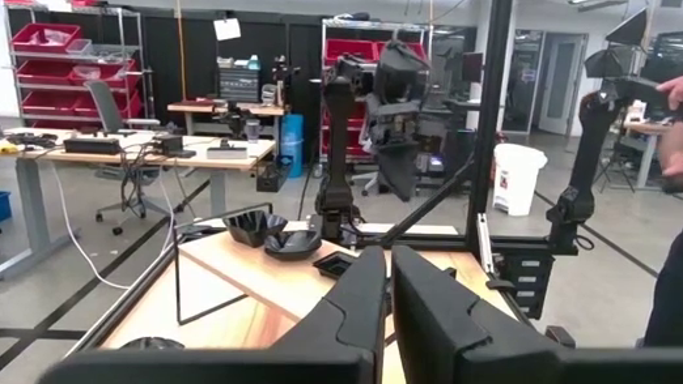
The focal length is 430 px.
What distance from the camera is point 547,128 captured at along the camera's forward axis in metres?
5.326

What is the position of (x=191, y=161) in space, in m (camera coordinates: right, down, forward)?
(-0.760, -0.156, 2.170)

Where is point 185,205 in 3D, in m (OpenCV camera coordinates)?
(-1.302, 0.115, 3.559)

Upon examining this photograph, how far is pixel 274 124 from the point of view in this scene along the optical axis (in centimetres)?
459.6

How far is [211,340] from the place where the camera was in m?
0.702

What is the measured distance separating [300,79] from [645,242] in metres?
3.742

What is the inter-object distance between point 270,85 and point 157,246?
2.568 m

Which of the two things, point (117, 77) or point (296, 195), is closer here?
point (296, 195)

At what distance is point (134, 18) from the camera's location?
463.7 centimetres

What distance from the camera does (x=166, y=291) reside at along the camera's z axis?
83.6 centimetres

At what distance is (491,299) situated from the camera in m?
0.864

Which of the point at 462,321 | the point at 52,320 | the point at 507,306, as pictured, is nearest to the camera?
the point at 462,321

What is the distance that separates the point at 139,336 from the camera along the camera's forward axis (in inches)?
27.68

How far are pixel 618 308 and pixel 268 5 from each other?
4506 mm

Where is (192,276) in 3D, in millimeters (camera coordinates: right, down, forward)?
(-315, 179, 903)

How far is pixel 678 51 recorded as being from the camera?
4666 mm

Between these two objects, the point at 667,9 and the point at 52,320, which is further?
the point at 667,9

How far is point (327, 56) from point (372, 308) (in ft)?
15.980

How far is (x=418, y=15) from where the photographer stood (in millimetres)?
5013

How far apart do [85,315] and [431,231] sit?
1.943 meters

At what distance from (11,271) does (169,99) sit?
2740 millimetres

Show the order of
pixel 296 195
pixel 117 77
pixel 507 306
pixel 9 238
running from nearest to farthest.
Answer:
pixel 507 306 → pixel 9 238 → pixel 296 195 → pixel 117 77

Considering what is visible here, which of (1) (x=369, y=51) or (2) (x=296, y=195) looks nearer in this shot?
(2) (x=296, y=195)
